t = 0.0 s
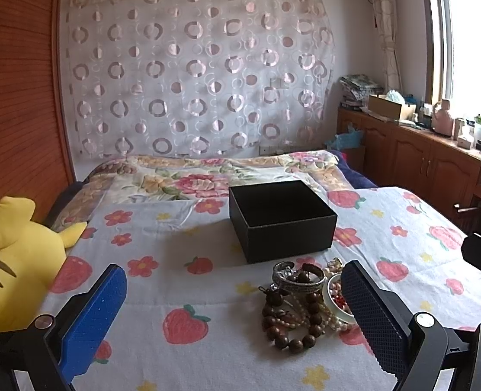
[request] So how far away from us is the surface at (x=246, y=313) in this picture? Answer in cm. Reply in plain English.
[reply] Roughly 27 cm.
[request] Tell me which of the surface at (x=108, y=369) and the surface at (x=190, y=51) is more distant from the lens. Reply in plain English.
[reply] Farther: the surface at (x=190, y=51)
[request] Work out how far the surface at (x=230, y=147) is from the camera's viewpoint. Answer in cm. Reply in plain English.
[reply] About 223 cm.
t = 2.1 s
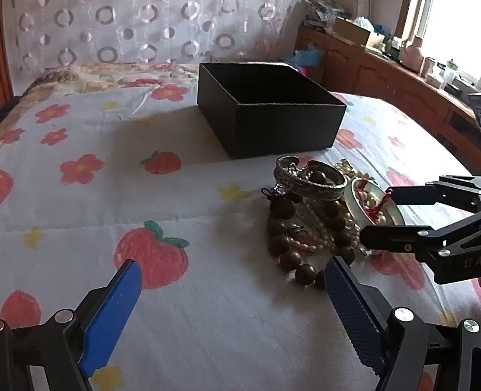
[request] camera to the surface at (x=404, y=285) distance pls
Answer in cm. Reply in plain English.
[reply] 17 cm, roughly.
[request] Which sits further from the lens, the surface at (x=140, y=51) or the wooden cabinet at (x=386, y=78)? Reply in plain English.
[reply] Probably the surface at (x=140, y=51).
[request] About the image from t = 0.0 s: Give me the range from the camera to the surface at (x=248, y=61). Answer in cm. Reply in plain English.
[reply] Somewhere near 194 cm.
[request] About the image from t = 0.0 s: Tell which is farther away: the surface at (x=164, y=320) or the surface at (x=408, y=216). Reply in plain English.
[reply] The surface at (x=408, y=216) is the more distant one.
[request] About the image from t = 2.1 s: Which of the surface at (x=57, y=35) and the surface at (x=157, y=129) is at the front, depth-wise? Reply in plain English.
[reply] the surface at (x=157, y=129)
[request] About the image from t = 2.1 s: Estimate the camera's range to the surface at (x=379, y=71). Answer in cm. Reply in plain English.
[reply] 136 cm from the camera.
